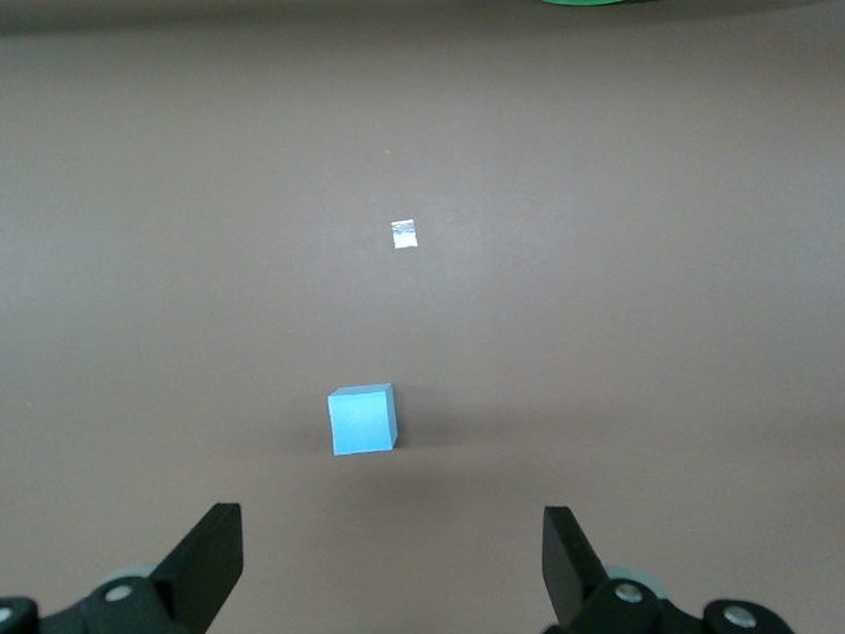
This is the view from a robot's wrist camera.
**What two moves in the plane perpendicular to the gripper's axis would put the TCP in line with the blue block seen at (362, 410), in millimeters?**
Left 55 mm, down 56 mm

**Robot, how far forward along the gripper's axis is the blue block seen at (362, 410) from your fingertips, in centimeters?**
34.6 cm

